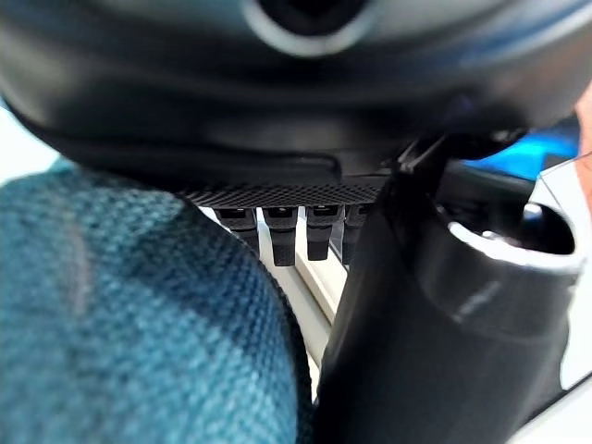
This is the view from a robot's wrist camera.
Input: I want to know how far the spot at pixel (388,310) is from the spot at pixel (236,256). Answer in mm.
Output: 40
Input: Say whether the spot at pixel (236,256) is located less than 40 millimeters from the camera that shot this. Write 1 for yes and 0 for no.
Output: 0
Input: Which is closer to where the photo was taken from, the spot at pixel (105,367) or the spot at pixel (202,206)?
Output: spot at pixel (105,367)
